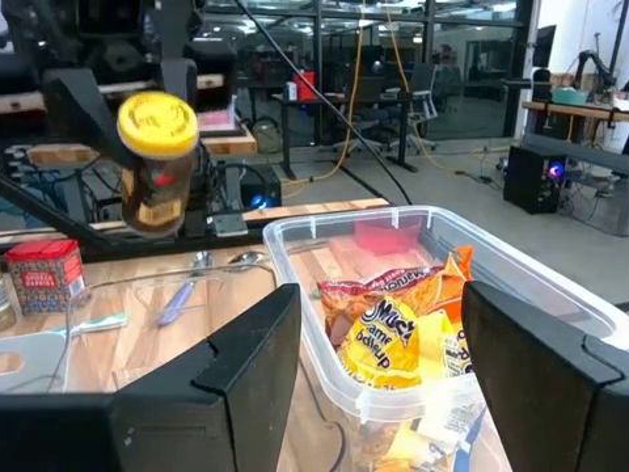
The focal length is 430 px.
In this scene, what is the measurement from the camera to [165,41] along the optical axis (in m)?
0.335

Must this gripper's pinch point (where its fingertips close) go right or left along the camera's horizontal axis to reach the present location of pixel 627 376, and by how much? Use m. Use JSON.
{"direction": "right", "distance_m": 0.026}

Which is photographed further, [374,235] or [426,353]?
[374,235]

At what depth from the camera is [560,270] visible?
2.383m

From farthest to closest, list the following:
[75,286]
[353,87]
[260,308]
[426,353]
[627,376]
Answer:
[353,87] > [75,286] > [426,353] > [260,308] > [627,376]

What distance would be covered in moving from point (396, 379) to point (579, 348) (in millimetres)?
185

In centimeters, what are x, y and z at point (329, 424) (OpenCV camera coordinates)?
(1.3, 16.1, 36.5)

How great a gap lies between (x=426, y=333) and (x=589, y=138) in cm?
366.6

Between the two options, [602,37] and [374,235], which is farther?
[602,37]

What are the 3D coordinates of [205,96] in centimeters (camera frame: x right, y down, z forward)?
(-9.5, -12.2, 38.3)

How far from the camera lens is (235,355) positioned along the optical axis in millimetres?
71

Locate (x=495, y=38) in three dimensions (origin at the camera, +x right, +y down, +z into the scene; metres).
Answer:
(2.080, -2.261, 4.720)

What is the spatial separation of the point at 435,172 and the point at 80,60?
4.305 meters

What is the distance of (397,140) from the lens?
15.860 ft

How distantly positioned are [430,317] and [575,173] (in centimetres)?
354.2

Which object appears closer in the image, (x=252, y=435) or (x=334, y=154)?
(x=252, y=435)

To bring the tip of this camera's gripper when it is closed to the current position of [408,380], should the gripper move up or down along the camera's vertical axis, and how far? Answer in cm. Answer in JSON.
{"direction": "down", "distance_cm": 6.4}

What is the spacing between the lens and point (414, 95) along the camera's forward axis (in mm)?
4647

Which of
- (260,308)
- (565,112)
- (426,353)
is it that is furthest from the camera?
(565,112)

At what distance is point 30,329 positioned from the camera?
51.2 cm

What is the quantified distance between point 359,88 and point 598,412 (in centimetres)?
475.2

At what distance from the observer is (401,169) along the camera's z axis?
447.3cm

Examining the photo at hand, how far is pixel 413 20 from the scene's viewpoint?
176.57 inches

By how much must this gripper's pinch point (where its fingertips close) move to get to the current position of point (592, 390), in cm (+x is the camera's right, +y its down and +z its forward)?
(2.2, 0.4, -4.8)

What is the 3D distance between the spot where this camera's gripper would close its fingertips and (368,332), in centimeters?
18.5

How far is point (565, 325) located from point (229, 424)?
0.207ft

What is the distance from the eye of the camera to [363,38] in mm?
4398
